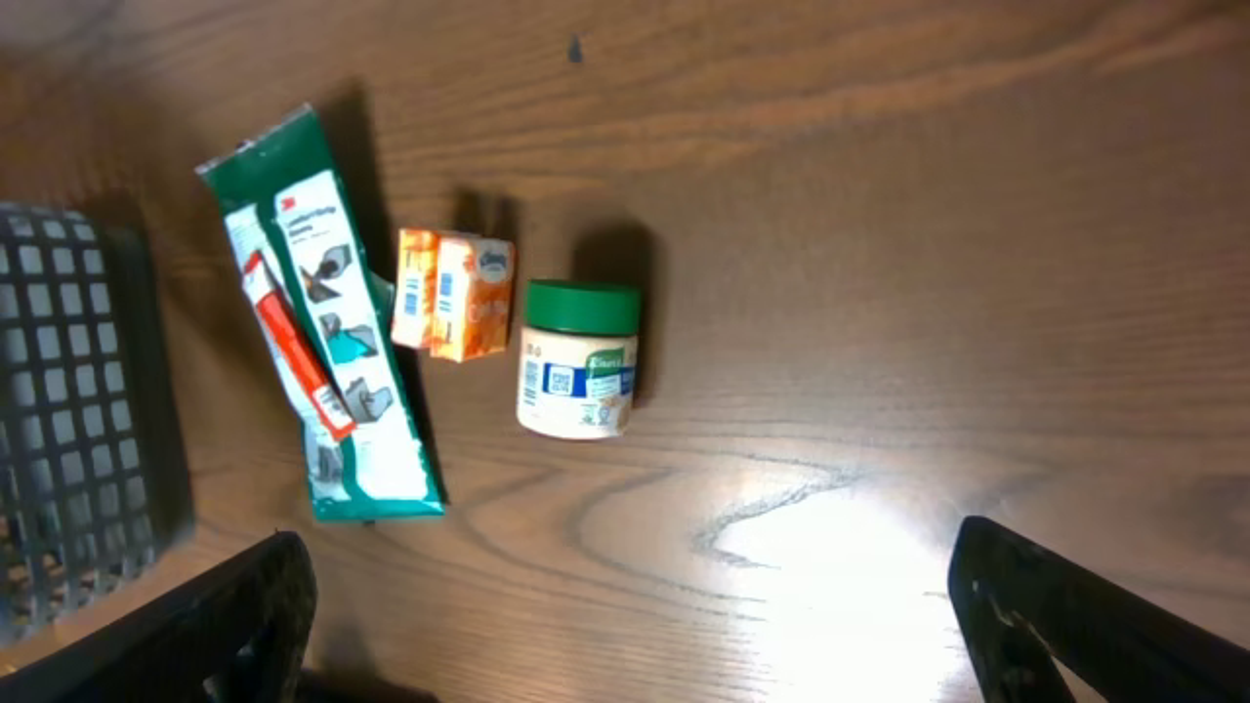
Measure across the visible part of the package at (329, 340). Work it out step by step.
Physical size ~ 29.4 cm
Edges: (260, 138), (390, 517)
Size in pixels = sqrt((390 - 260)**2 + (517 - 138)**2) = 401 px
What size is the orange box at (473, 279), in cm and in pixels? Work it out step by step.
Physical size ~ 7.4 cm
Edges: (468, 357), (477, 236)
Size in pixels = sqrt((477 - 468)**2 + (357 - 236)**2) = 121 px
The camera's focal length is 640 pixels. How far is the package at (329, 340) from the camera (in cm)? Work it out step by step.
Distance = focal length * physical size / size in pixels = 640 * 29.4 / 401 = 46.9 cm
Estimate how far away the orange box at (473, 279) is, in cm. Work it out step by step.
Distance = focal length * physical size / size in pixels = 640 * 7.4 / 121 = 39.1 cm
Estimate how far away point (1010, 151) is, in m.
0.292
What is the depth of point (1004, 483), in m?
0.308
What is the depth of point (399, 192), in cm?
46.2
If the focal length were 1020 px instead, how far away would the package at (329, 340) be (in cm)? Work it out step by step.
Distance = focal length * physical size / size in pixels = 1020 * 29.4 / 401 = 74.8 cm
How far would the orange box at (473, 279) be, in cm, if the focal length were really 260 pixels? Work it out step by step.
Distance = focal length * physical size / size in pixels = 260 * 7.4 / 121 = 15.9 cm
